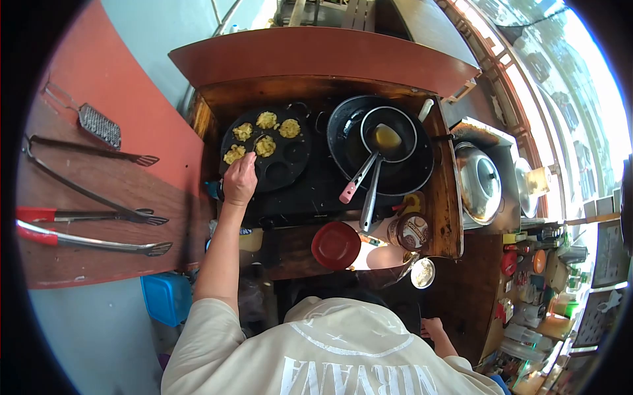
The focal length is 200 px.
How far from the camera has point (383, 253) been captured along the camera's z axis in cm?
71.8

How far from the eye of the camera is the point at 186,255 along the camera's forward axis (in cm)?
45.8

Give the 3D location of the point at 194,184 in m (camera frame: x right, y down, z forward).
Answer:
(-0.397, -0.060, 0.515)

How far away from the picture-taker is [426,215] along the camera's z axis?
67.8cm

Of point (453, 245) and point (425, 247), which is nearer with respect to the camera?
point (453, 245)

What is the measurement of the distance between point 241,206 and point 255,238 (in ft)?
0.789

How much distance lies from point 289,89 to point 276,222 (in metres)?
0.430

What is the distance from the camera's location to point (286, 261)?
0.669m

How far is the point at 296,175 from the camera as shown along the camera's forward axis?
56.8 cm

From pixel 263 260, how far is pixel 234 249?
0.863ft

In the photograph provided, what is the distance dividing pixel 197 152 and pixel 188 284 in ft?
1.279

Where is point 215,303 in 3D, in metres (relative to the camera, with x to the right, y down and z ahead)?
(-0.205, 0.184, 0.299)

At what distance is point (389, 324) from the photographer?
34.6 cm

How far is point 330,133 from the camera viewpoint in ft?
1.765

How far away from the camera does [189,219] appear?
0.482 meters

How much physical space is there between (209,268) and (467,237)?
1056 mm

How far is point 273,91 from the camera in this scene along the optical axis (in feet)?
1.832

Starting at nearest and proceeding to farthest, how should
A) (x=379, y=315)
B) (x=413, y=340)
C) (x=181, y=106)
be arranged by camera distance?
(x=413, y=340), (x=379, y=315), (x=181, y=106)

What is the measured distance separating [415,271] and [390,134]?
0.493 meters

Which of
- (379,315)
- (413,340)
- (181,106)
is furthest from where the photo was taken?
(181,106)

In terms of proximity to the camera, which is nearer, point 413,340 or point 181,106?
point 413,340

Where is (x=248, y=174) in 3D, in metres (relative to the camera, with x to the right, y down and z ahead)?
(-0.177, -0.067, 0.432)
